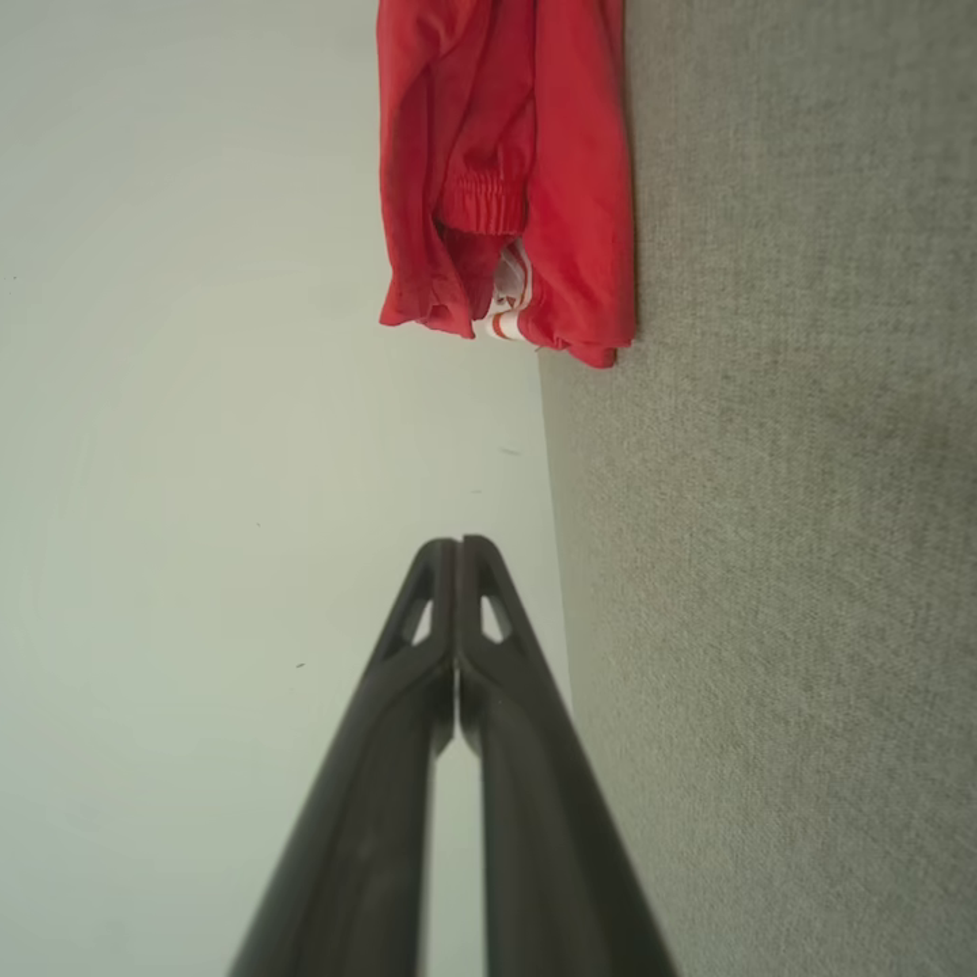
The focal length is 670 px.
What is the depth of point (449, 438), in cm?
56.7
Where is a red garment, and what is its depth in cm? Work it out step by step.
Pixel: (502, 126)
Endpoints: (381, 185), (628, 181)
Span in the image = sqrt((628 - 381)^2 + (185 - 181)^2) = 247 px
True span ≈ 7.5 cm
Depth = focal length * true span / span in the image = 670 * 7.5 / 247 = 20.3 cm
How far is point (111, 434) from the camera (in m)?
0.509
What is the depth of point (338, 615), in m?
0.614
